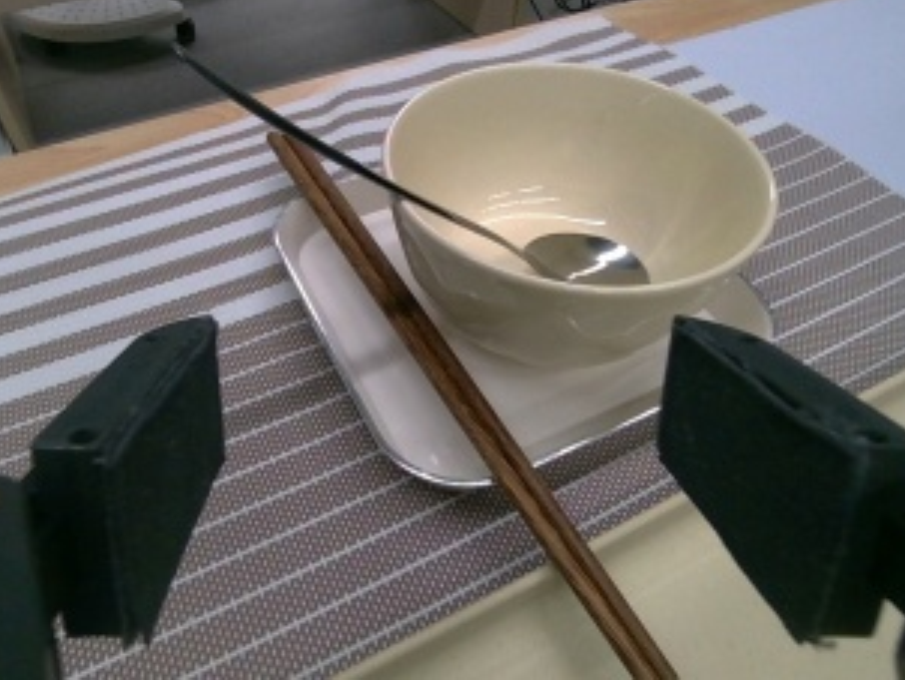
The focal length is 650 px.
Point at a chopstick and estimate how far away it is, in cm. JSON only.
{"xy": [516, 477], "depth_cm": 18.1}
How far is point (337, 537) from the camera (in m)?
0.193
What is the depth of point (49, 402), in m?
0.227
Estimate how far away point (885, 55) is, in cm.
38.5
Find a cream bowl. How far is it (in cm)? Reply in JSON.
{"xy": [549, 148], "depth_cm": 25.4}
